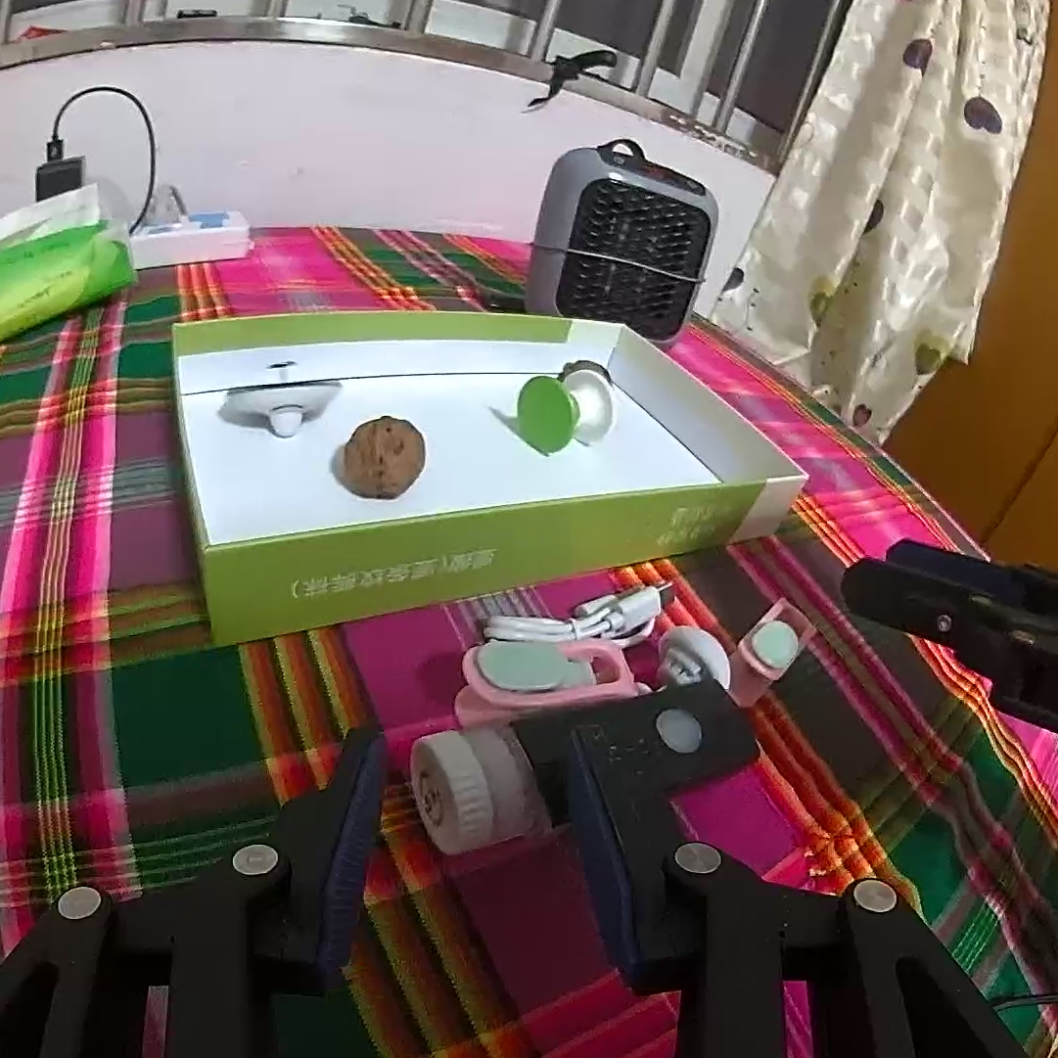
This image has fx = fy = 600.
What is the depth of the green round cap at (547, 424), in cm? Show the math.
Real size ≈ 3.3 cm
Edges: (547, 376), (547, 454)
Apparent size = 454 - 376 = 78 px
Depth = focal length · real size / apparent size = 600 · 3.3 / 78 = 25.4 cm
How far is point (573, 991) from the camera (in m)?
0.110
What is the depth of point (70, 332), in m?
0.262
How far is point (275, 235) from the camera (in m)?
0.450
